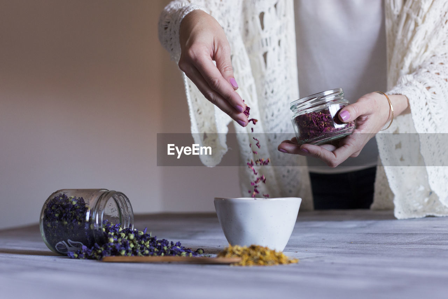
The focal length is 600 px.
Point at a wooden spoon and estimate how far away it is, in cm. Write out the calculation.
Position in the image: (169, 259)
Opposite edges: (101, 259), (239, 260)
Apparent size = sqrt((239 - 101)**2 + (260 - 259)**2) = 138 px
True size ~ 16.0 cm
Distance from the camera = focal length * true size / apparent size = 600 * 16.0 / 138 = 69.6 cm
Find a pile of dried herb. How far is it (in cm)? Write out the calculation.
Position in the image: (131, 244)
Opposite edges: (69, 252), (202, 250)
Apparent size = sqrt((202 - 69)**2 + (252 - 250)**2) = 133 px
True size ~ 16.3 cm
Distance from the camera = focal length * true size / apparent size = 600 * 16.3 / 133 = 73.5 cm
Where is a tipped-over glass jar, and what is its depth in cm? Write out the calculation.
Position in the image: (81, 217)
Opposite edges: (40, 229), (130, 203)
Apparent size = sqrt((130 - 40)**2 + (229 - 203)**2) = 94 px
True size ~ 11.7 cm
Distance from the camera = focal length * true size / apparent size = 600 * 11.7 / 94 = 74.7 cm
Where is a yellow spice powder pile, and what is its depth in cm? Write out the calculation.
Position in the image: (256, 256)
Opposite edges: (220, 252), (298, 260)
Apparent size = sqrt((298 - 220)**2 + (260 - 252)**2) = 78 px
True size ~ 8.9 cm
Distance from the camera = focal length * true size / apparent size = 600 * 8.9 / 78 = 68.5 cm
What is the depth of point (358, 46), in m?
1.349
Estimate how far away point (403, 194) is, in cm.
116.0
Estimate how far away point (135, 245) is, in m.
0.732
